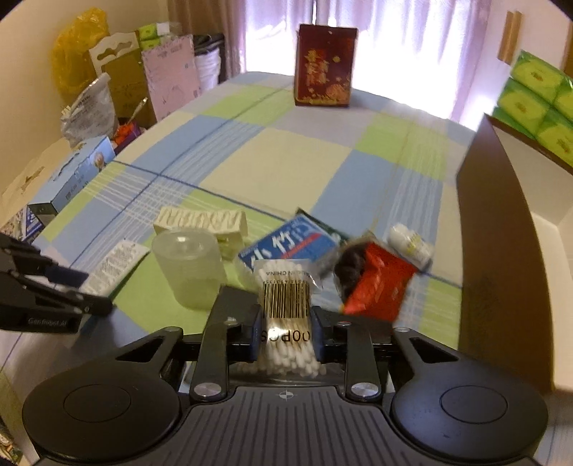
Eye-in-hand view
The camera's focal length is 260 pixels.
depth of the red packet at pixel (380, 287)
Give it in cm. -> 19.5 cm
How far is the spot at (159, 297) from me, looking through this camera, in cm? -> 22.9 cm
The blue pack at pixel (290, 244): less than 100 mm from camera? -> no
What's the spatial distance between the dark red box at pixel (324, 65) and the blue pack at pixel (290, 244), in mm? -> 349 mm
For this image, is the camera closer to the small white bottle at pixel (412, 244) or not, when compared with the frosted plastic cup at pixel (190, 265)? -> no
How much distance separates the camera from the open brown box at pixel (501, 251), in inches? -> 6.7 in
